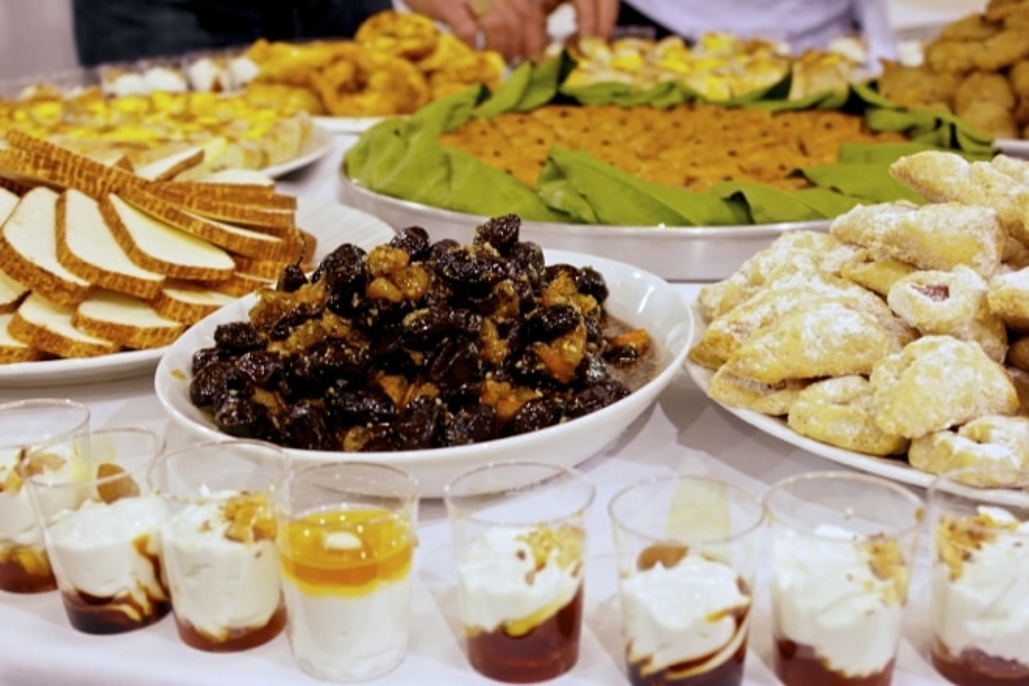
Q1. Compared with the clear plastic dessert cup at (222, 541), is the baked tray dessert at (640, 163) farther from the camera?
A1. yes

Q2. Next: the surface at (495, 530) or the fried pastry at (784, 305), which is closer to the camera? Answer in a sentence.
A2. The surface at (495, 530) is in front.

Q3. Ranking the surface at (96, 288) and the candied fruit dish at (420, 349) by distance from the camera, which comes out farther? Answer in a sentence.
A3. The surface at (96, 288) lies farther out.

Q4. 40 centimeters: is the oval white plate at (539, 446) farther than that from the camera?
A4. yes

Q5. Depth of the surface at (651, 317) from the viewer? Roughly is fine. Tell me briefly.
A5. About 95 centimeters.

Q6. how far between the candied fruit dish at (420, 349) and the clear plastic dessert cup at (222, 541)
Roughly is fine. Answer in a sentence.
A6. I'd say 15 centimeters.

